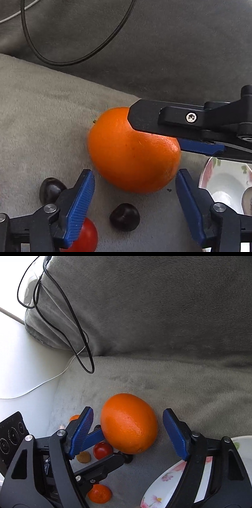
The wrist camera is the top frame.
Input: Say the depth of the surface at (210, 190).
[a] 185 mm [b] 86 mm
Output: a
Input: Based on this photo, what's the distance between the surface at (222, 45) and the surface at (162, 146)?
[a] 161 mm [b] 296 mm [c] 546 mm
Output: a
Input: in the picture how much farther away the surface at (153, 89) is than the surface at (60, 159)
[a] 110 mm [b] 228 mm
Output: a
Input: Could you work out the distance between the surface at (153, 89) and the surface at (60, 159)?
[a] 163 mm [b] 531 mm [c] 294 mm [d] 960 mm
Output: a
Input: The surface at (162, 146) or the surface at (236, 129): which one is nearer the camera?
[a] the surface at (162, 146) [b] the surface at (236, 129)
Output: b
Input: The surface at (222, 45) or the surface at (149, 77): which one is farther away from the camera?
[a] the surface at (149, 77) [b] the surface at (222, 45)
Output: a
